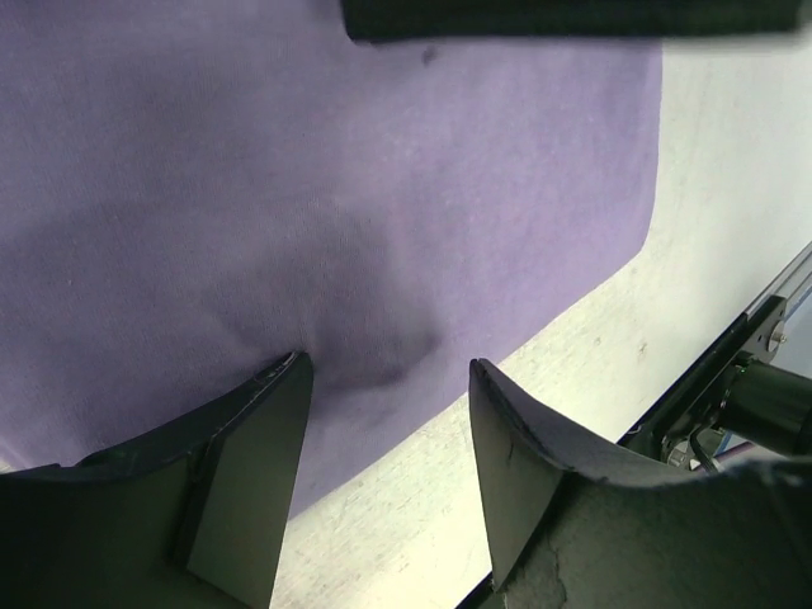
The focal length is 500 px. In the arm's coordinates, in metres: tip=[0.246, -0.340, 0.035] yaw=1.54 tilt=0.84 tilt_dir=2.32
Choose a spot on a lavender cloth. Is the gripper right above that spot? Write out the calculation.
Lavender cloth: pixel (237, 187)
Spot straight below the gripper: (354, 347)
Gap right in the picture ≈ -0.034 m
Gap up in the picture ≈ 0.053 m
Picture right, in the arm's axes = (cos(yaw), sin(yaw)) = (cos(1.54), sin(1.54)) = (0.031, 1.000)
Picture up, in the arm's axes = (-sin(yaw), cos(yaw)) = (-1.000, 0.031)
Move = gap right × picture right + gap up × picture up = -0.034 × (0.031, 1.000) + 0.053 × (-1.000, 0.031) = (-0.054, -0.032) m
Target = tip + move = (0.246, -0.340) + (-0.054, -0.032) = (0.192, -0.372) m
Distance to move = √((-0.054)² + (-0.032)²) = 0.063 m
Lined up (within 0.02 m)? 0.063 ≥ 0.02, so no
